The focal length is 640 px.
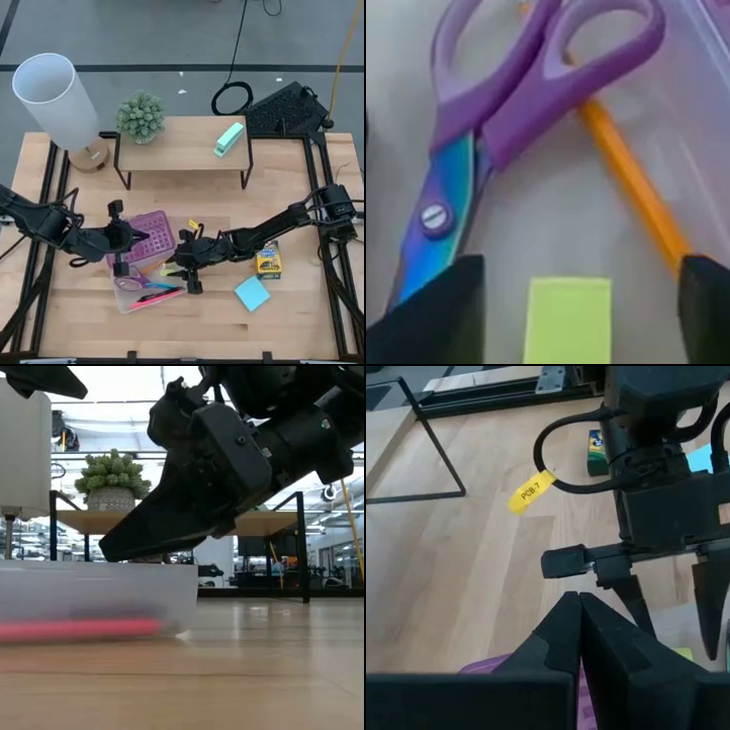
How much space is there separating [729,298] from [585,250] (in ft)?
0.265

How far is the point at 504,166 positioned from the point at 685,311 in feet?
0.267

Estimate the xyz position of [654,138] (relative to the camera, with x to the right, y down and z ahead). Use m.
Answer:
(0.031, -0.013, 0.186)

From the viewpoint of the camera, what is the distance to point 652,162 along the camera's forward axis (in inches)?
7.16

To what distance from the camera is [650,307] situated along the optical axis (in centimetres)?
15.7

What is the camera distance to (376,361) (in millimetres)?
68

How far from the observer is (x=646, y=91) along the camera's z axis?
0.196 meters

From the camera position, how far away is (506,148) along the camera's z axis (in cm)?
17.4

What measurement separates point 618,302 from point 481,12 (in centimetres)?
12.0

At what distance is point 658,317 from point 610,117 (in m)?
0.063

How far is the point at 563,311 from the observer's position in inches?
5.86

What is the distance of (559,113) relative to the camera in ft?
0.591

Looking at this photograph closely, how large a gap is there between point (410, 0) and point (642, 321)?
14.6 centimetres

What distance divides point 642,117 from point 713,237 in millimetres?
45

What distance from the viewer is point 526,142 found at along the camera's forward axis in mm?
177

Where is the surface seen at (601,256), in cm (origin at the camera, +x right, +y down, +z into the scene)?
(1.3, 1.9, 16.6)

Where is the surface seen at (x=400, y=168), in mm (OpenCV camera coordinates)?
(-44, -4, 187)

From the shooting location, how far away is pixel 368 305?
0.526 ft
